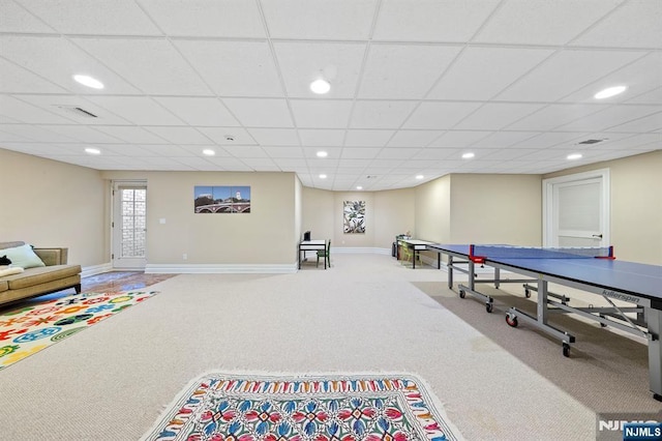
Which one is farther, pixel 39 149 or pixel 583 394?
pixel 39 149

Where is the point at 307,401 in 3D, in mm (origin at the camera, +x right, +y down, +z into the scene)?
(-170, 1317, 1783)

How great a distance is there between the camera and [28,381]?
200 cm

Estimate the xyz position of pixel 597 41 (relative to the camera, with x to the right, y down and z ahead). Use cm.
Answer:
(183, -123, 168)

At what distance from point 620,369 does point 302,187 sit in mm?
8183

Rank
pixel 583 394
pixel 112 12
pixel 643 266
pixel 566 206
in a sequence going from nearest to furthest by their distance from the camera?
pixel 112 12
pixel 583 394
pixel 643 266
pixel 566 206

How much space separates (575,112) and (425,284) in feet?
11.9

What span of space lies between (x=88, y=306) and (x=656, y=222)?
945cm

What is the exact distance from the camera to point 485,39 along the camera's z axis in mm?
1675

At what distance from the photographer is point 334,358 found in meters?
2.33

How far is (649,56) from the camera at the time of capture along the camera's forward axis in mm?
1816

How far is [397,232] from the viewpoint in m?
9.62

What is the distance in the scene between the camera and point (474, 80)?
215 centimetres

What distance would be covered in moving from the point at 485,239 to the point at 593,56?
17.8ft

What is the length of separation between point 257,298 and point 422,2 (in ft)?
13.7

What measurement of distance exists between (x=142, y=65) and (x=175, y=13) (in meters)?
0.76

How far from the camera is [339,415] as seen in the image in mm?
1648

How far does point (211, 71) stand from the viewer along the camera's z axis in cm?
206

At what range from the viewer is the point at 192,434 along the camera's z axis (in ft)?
4.94

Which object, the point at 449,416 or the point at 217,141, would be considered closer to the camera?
the point at 449,416

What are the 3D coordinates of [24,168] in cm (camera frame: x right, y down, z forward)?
(-580, -99, 462)

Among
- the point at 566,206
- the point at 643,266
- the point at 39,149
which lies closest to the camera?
the point at 643,266

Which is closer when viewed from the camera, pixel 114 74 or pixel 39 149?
pixel 114 74
